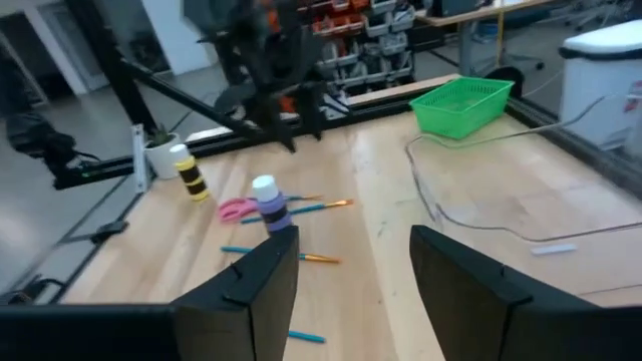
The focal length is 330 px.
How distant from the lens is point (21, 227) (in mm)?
2520

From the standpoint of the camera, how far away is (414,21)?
6.751 feet

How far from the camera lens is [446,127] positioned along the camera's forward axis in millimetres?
554

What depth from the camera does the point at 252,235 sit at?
1.502 ft

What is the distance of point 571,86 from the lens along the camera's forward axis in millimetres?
1651

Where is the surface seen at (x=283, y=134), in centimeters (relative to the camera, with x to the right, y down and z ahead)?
(-5.0, -6.0, 41.4)

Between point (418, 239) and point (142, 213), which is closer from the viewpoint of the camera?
point (418, 239)

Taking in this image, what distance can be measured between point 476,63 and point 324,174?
10.313ft

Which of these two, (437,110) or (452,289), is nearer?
(452,289)

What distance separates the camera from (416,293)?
319mm

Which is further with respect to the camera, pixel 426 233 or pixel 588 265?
pixel 588 265

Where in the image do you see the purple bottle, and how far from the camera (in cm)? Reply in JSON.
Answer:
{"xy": [268, 205], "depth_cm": 37.4}

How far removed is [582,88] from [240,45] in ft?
6.095

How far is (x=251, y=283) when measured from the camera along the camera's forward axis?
0.217 feet

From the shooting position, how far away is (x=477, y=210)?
0.401 metres

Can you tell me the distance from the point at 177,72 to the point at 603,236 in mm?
5770

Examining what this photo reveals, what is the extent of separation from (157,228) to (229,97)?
0.947 ft

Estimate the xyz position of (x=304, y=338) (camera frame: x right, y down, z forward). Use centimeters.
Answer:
(-1.7, 14.6, 30.3)
